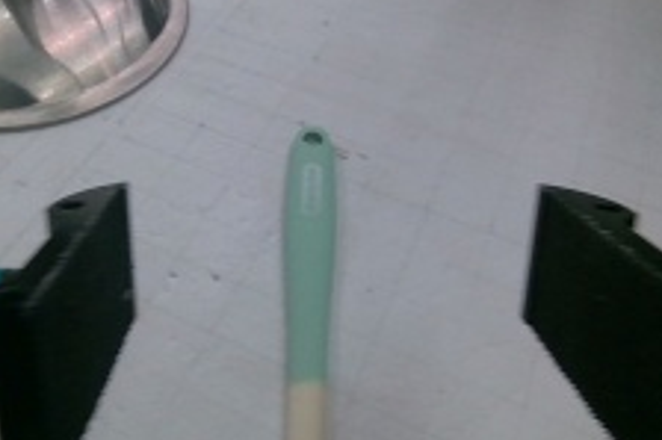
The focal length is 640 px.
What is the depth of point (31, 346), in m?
0.07
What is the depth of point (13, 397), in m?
0.07
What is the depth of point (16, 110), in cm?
26.2
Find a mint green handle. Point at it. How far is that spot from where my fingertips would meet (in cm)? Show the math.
Where the fingertips would meet: pixel (323, 240), depth ≈ 11.4 cm
Mint green handle: pixel (308, 169), depth ≈ 24.9 cm
Forward = object depth - fingertip depth = 24.9 - 11.4 = 13.5 cm
Right of the fingertips ≈ 0.6 cm
Down from the fingertips ≈ -1.8 cm
Total distance = sqrt(forward^2 + right^2 + down^2) = sqrt(13.5^2 + 0.6^2 + (-1.8)^2) = 13.6 cm
